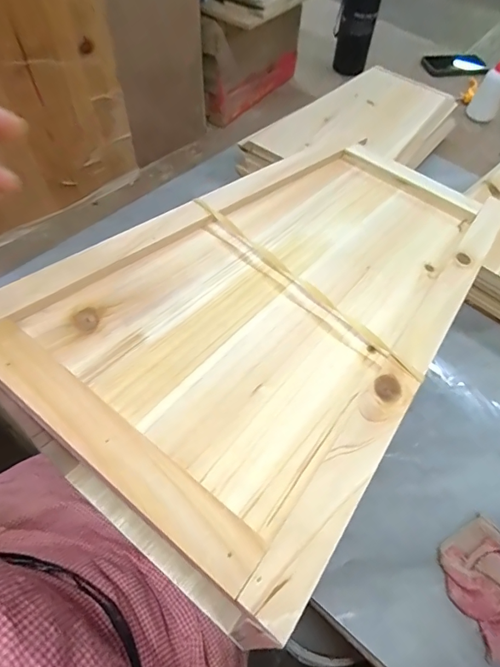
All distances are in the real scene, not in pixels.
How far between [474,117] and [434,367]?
2.334 feet

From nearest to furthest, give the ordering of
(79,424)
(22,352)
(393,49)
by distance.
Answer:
(79,424), (22,352), (393,49)

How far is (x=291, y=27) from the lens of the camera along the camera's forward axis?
33.35 inches

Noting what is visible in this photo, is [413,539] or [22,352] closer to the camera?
[22,352]

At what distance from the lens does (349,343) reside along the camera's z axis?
0.291 meters

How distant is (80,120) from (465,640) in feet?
2.581

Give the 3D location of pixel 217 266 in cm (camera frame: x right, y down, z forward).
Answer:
(-2.5, -5.2, 32.7)

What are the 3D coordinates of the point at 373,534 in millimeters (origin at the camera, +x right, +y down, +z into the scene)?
(131, 212, 426)

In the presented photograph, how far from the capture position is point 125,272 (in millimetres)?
309

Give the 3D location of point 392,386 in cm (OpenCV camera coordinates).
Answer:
(9.2, 3.4, 26.1)

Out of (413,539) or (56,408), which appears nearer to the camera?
(56,408)

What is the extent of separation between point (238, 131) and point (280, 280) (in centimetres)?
65.5

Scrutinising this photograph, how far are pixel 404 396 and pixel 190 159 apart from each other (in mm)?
697

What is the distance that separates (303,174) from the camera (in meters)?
0.427

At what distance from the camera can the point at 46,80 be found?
1.854 feet

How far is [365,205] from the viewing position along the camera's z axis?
1.358ft

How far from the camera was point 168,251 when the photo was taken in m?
0.330

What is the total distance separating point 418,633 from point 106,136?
2.490 ft

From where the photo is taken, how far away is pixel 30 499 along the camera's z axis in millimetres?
517

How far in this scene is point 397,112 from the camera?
791mm

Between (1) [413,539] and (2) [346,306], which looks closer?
(2) [346,306]

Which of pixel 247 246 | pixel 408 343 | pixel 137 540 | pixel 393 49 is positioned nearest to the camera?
pixel 408 343

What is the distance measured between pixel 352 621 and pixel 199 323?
32.8 centimetres
